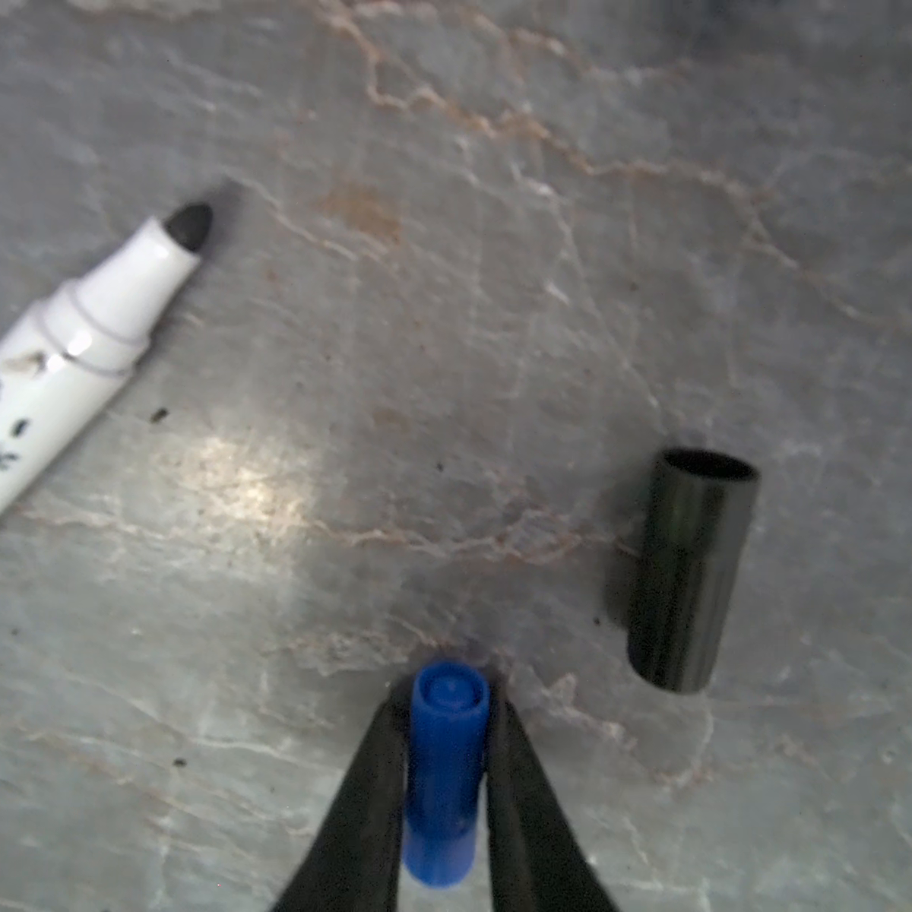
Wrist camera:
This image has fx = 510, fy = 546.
the black cap at (691,568) camera depth	7 cm
longest side of the black cap at (691,568)	4 cm
the blue cap at (446,781) depth (from camera)	9 cm
